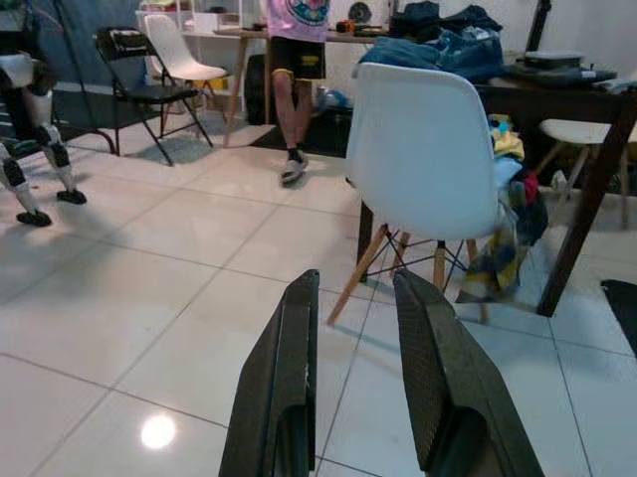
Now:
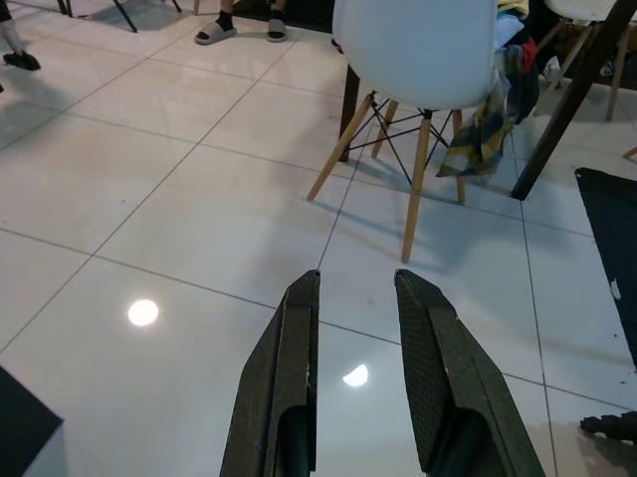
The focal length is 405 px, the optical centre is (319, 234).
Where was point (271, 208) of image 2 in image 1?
hidden
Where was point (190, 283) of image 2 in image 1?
[208, 419]
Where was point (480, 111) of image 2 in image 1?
[491, 243]
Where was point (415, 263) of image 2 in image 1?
hidden
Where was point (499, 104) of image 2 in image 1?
[509, 237]
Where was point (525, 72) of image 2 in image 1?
[530, 201]
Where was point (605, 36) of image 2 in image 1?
[602, 165]
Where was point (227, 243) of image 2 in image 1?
hidden
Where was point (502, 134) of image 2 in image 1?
[516, 264]
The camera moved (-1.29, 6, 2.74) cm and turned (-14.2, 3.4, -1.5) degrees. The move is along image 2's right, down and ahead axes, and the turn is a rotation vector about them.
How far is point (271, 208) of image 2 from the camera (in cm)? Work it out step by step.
Same point in image 1: hidden, so can't triangulate
Estimated depth: about 110.6 cm
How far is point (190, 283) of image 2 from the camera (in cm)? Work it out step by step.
Same point in image 1: (208, 419)
Lens distortion: small
Without the rotation = (208, 419) rotated by (14.2, -3.4, 1.5) degrees = (188, 307)
Shift in y = 307 - 283 = 24 px
Pixels from centre = 307 - 234 = 73 px
Depth = (focal length * move down - pixels from centre * move ahead) / shift = (405 * 6 - 73 * 2.74) / 24 = (2430 - 200.02) / 24 = 2229.98 / 24 = 92.9 cm
